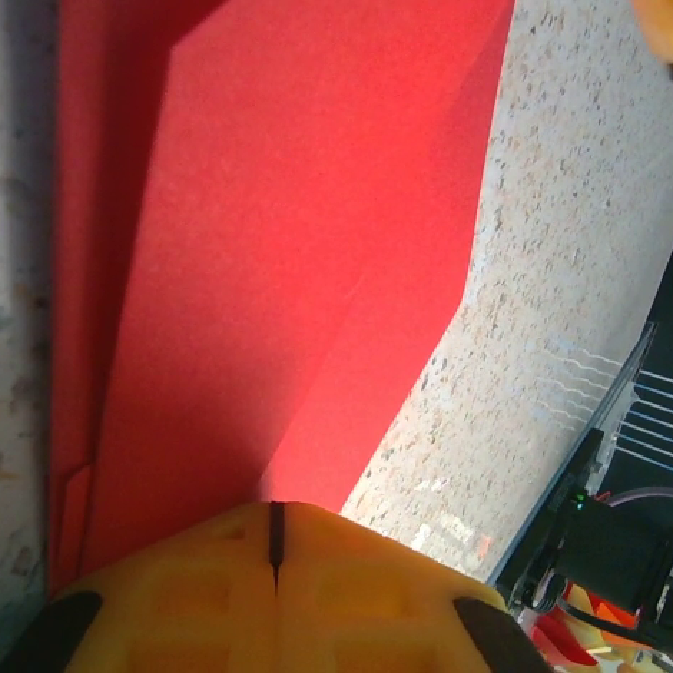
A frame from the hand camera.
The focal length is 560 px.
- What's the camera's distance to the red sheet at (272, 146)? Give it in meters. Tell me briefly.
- It's about 0.068 m away.
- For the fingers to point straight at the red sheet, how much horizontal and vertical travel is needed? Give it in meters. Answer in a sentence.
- Move 0.001 m left and 0.062 m up to align with the red sheet.
